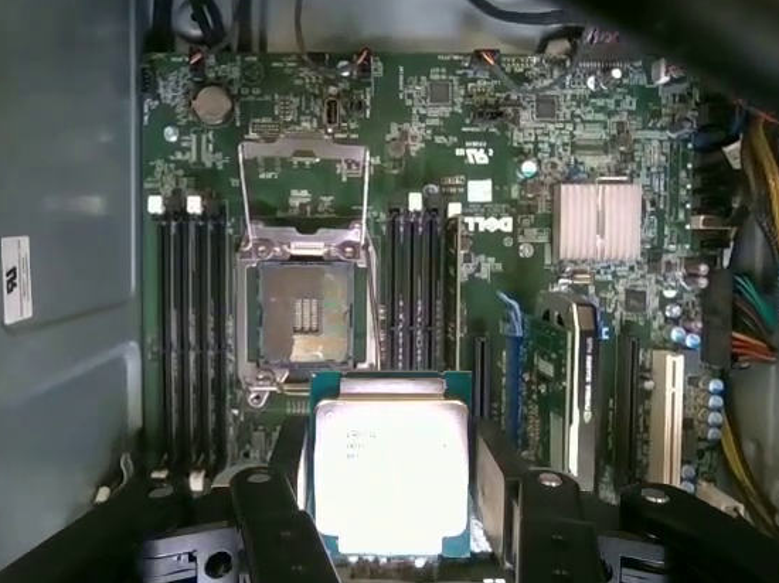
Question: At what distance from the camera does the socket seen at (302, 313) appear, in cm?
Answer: It's about 30.5 cm away.

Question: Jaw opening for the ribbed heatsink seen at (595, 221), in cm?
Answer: Something like 4.5 cm.

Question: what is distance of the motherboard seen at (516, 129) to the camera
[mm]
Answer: I'd estimate 304 mm.

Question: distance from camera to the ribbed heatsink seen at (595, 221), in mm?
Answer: Around 295 mm.

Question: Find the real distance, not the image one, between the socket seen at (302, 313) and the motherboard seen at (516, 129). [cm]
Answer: Best guess: 15.4 cm.

